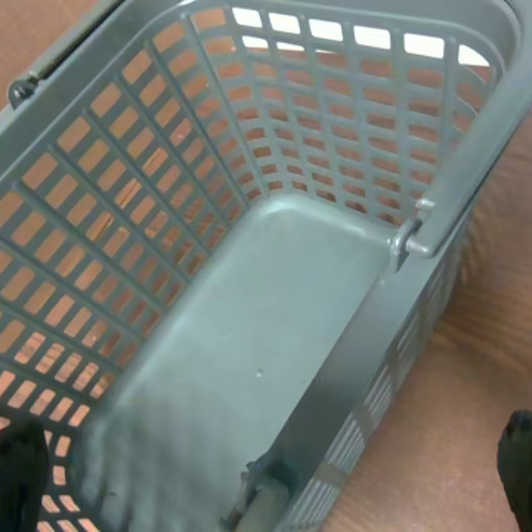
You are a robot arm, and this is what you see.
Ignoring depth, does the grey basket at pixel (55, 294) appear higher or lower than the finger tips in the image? higher
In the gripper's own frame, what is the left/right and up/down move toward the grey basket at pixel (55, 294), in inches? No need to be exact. left 7in, down 5in
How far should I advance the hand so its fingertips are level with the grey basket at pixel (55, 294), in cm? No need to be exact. 26cm
